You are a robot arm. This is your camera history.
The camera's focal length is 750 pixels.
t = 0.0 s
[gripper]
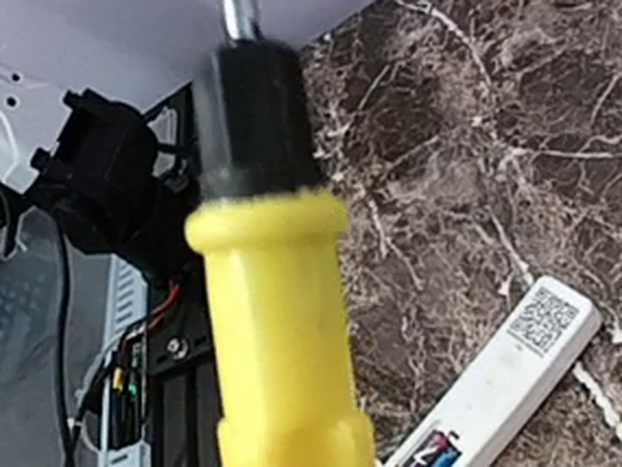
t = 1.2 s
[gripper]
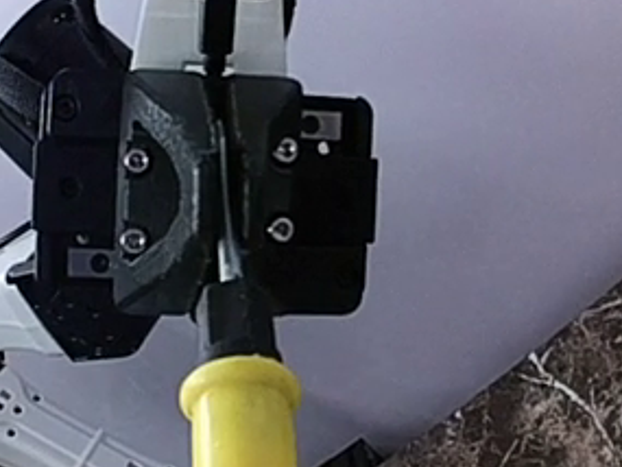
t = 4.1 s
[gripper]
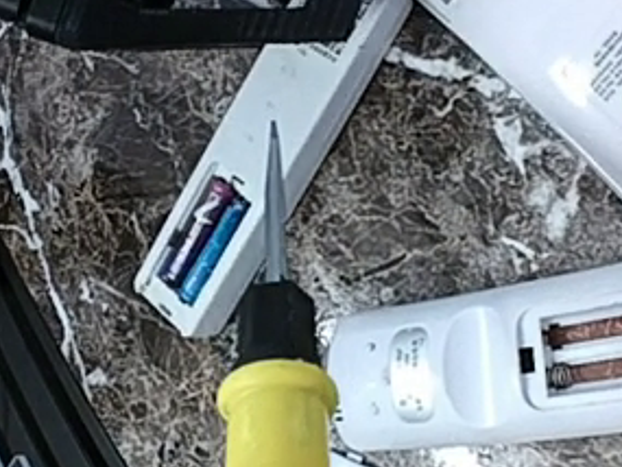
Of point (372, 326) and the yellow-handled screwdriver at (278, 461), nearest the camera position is the yellow-handled screwdriver at (278, 461).
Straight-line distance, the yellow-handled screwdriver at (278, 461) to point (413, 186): 16.0 cm.
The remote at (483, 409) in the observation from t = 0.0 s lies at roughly 33.6 cm from the camera.
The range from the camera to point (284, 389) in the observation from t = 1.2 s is 11.3 cm.
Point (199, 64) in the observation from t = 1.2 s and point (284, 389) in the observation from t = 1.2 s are 13.4 cm apart.
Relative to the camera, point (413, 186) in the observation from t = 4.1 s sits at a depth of 24.6 cm.
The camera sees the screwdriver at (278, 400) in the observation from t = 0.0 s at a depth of 8.1 cm.
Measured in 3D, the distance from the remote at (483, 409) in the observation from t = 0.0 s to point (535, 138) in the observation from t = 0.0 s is 17.2 cm.
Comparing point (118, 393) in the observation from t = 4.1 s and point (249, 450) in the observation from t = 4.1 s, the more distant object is point (118, 393) in the observation from t = 4.1 s.
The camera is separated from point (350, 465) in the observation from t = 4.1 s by 24.0 cm.
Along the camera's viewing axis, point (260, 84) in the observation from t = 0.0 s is 8.3 cm out.
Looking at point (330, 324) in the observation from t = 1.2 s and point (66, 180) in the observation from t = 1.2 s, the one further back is point (330, 324) in the observation from t = 1.2 s.
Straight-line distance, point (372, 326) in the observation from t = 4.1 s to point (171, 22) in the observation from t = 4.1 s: 10.9 cm.
